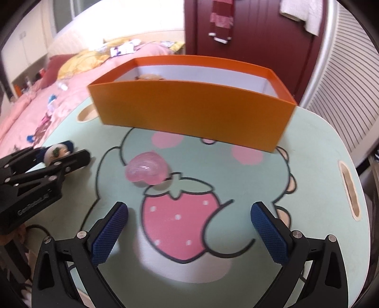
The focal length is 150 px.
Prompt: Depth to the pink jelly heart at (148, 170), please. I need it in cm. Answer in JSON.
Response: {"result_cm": 12.1}

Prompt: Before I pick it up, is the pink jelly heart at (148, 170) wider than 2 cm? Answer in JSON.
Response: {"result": true}

